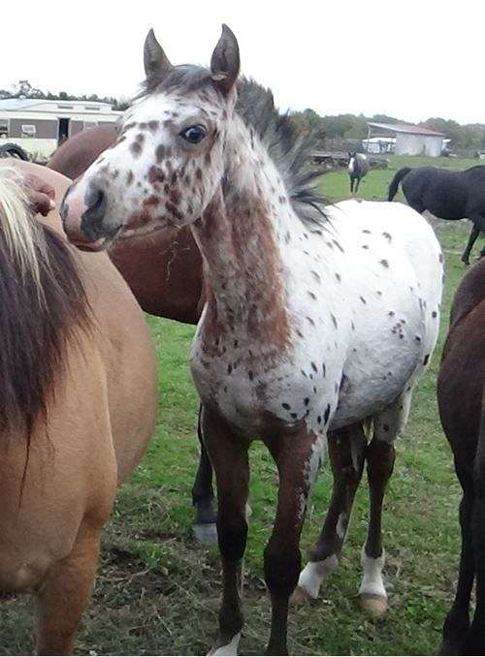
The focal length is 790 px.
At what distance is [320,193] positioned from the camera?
2734 millimetres

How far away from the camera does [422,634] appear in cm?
307

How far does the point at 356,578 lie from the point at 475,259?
33.9 ft

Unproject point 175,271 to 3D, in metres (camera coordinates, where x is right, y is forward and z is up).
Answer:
(-0.30, 3.55, 0.26)

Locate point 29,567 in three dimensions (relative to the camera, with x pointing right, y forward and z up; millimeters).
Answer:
(-468, 1729, -526)

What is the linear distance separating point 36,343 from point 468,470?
1.56 metres

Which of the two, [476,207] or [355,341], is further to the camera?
[476,207]

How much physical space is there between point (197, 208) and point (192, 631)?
5.44 feet

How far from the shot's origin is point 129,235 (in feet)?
6.64

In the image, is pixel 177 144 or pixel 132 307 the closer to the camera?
pixel 177 144

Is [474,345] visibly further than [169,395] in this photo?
No

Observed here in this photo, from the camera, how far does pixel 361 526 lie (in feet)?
12.8

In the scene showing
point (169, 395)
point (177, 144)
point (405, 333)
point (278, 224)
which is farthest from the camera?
point (169, 395)

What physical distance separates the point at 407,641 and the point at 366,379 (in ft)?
3.60

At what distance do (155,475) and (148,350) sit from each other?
1826 mm

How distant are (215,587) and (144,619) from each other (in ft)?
1.26

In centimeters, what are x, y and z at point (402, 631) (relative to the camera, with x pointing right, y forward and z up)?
(63, 309, -119)

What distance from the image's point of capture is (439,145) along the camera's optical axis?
4547 cm

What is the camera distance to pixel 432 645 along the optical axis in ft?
9.84

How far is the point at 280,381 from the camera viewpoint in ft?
7.81

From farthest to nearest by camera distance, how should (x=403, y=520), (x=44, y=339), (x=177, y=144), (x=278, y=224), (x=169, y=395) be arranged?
(x=169, y=395)
(x=403, y=520)
(x=278, y=224)
(x=177, y=144)
(x=44, y=339)

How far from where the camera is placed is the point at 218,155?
2.19m

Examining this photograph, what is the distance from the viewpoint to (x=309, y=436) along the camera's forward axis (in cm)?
245
